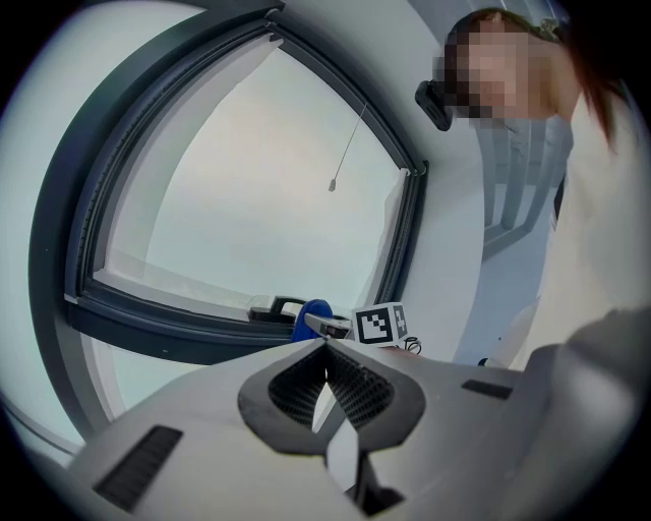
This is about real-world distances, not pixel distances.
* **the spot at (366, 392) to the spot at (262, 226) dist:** 33.9cm
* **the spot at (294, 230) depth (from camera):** 37.2cm
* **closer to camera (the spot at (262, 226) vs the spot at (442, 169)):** The spot at (262, 226)
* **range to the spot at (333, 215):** 43.3cm
